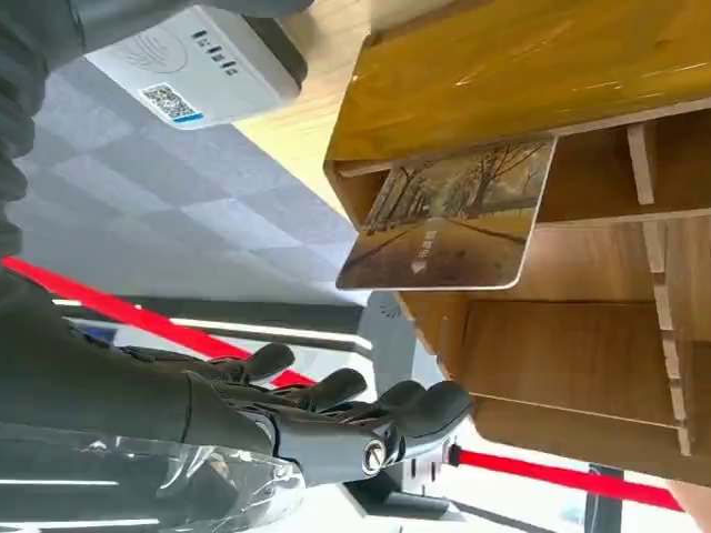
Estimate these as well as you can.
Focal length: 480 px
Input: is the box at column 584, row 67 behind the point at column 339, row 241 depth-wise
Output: no
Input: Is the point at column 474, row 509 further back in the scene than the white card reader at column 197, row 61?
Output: yes
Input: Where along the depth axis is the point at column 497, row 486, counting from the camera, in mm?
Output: approx. 3208 millimetres
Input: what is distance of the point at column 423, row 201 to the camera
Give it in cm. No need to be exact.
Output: approx. 14 centimetres
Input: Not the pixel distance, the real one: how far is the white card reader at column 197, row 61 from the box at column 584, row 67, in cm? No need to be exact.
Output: approx. 15 centimetres
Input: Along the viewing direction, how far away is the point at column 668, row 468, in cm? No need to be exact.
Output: approx. 20 centimetres
